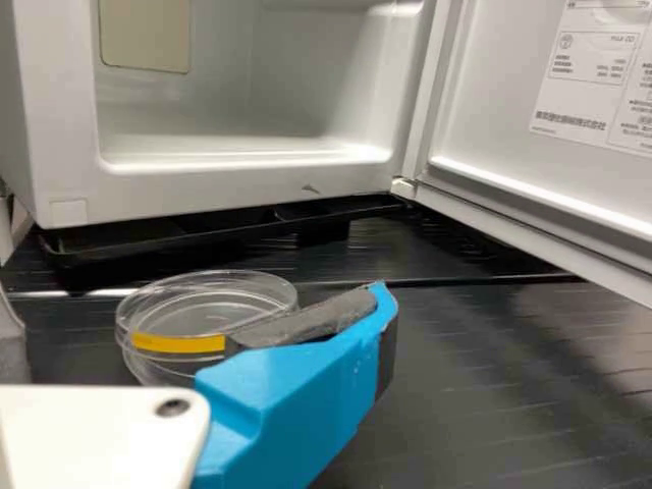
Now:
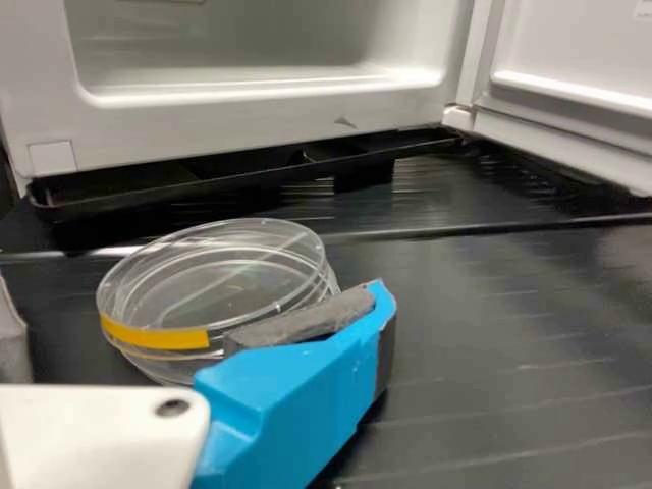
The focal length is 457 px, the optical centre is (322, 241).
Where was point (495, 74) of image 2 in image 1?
[432, 158]
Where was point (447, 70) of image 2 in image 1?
[395, 150]
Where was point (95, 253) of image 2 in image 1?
[94, 294]
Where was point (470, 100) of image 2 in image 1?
[412, 175]
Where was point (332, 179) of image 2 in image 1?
[295, 236]
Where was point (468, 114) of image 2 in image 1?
[411, 186]
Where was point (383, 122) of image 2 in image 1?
[342, 189]
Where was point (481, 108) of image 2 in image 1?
[421, 183]
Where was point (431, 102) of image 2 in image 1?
[381, 174]
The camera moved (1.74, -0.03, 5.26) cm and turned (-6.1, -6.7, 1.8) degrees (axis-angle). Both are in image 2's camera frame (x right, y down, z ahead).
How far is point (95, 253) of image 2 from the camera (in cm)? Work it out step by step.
Same point in image 1: (94, 294)
Lens distortion: small
Corrected for the turn = (94, 294) rotated by (6.1, 6.7, -1.8) degrees = (160, 250)
Shift in x = 160 - 95 = 65 px
Pixels from centre = 160 - 322 = -162 px
Depth = (focal length * move right - pixels from centre * move ahead) / shift = (457 * 1.74 - (-162) * 5.26) / 65 = (795.18 - (-852.12)) / 65 = 1647.3 / 65 = 25.3 cm
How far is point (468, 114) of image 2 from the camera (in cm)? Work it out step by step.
Same point in image 1: (411, 186)
Lens distortion: small
Corrected for the turn = (411, 186) rotated by (6.1, 6.7, -1.8) degrees = (468, 129)
Shift in y = 129 - 114 = 15 px
Pixels from centre = 129 - 241 = -112 px
Depth = (focal length * move down - pixels from centre * move ahead) / shift = (457 * (-0.03) - (-112) * 5.26) / 15 = (-13.71 - (-589.12)) / 15 = 575.41 / 15 = 38.4 cm
